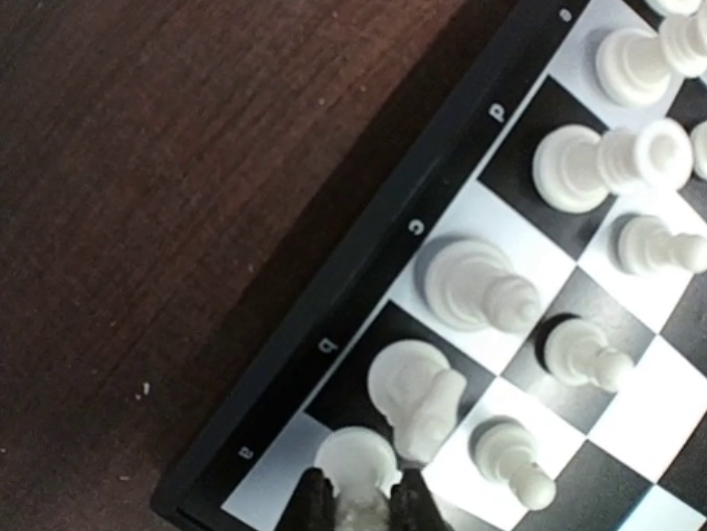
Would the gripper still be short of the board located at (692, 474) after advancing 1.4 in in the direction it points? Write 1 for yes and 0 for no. 0
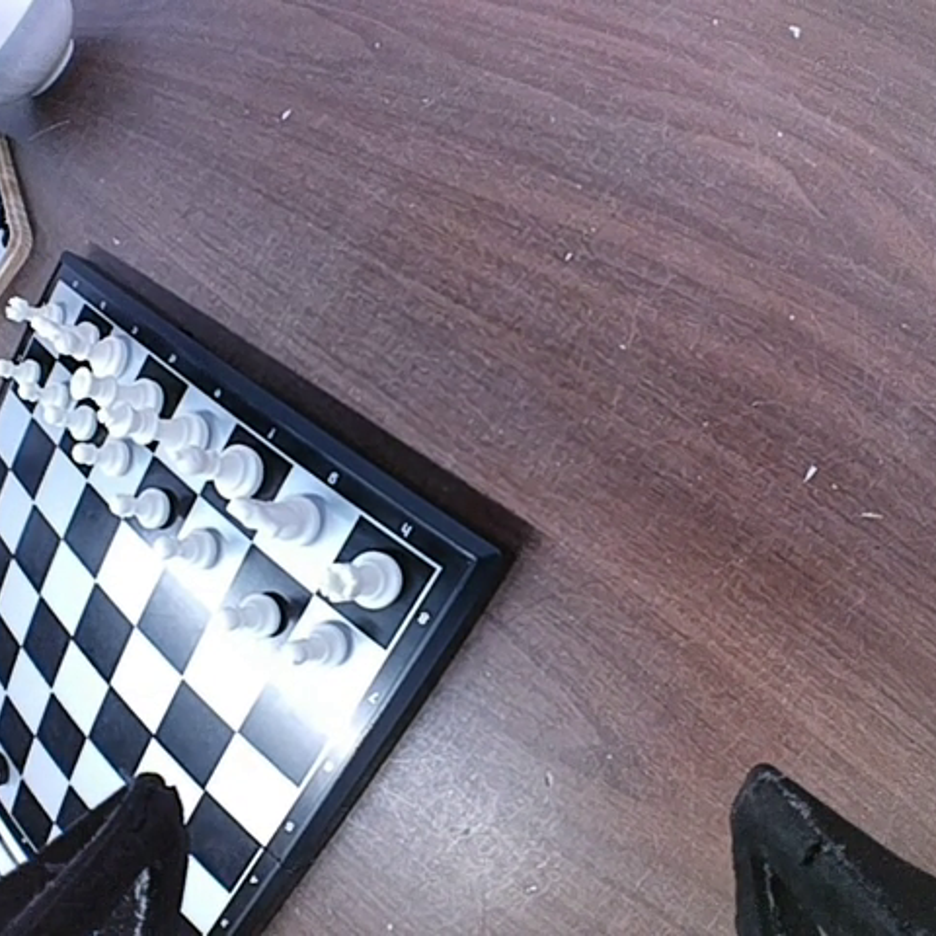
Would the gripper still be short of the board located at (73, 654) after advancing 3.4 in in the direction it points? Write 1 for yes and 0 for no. 1
